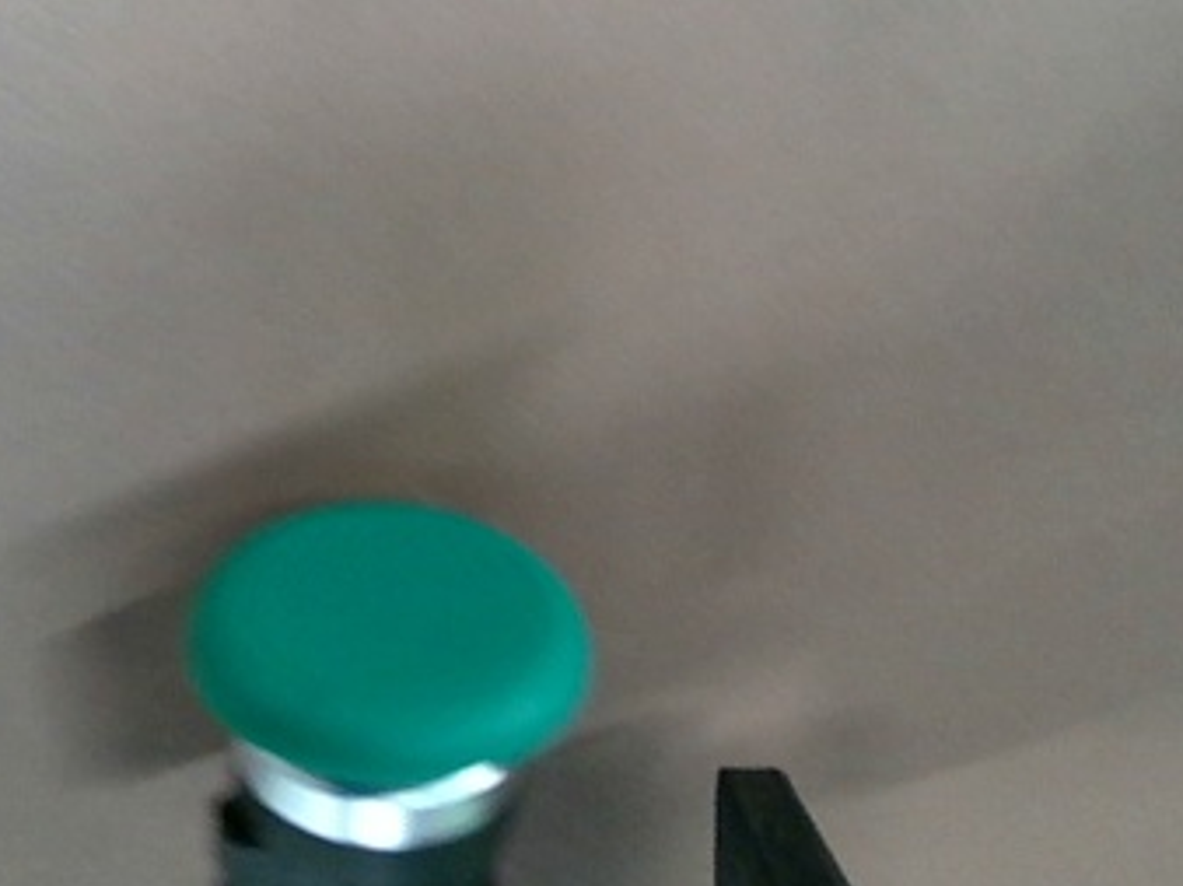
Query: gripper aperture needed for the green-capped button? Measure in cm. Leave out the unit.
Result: 3.8
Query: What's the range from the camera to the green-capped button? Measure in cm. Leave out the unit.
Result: 12.6
